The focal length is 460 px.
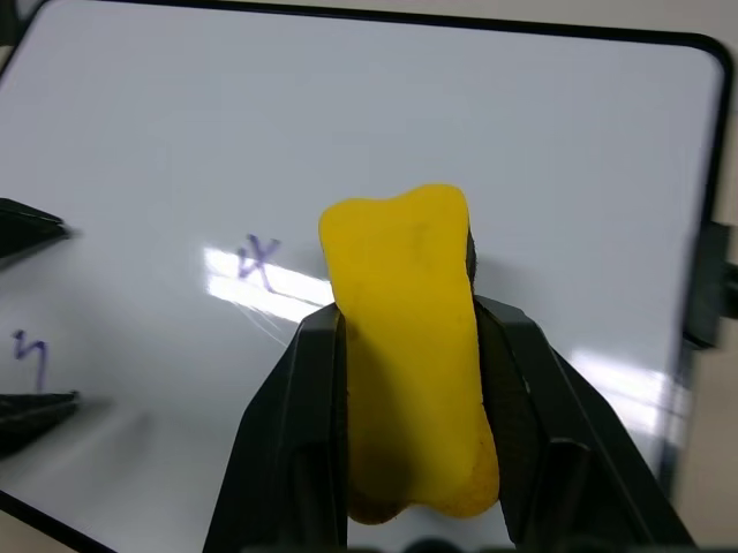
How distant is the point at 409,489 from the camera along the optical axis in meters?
0.084

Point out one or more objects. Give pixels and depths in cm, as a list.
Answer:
- eraser (409, 345): 8.8 cm

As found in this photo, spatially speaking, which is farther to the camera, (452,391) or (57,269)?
(57,269)

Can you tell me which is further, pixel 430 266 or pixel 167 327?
pixel 167 327

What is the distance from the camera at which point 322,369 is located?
7.2 cm

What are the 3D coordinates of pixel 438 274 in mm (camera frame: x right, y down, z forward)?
(16, 0, 93)

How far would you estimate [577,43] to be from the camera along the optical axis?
0.483 ft

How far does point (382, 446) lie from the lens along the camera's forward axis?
86 mm

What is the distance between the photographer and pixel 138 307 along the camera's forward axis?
0.152 m

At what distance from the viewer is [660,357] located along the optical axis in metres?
0.116

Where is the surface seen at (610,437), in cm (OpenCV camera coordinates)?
(3.5, 2.3, 6.3)

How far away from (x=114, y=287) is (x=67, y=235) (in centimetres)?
3.2

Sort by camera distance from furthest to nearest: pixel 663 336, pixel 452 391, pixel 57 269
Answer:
pixel 57 269, pixel 663 336, pixel 452 391

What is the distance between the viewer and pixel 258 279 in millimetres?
146

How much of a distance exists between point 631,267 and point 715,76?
6.7 cm

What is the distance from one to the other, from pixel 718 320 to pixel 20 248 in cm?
21.7

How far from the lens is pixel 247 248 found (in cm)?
15.0

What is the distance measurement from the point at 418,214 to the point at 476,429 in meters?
0.046
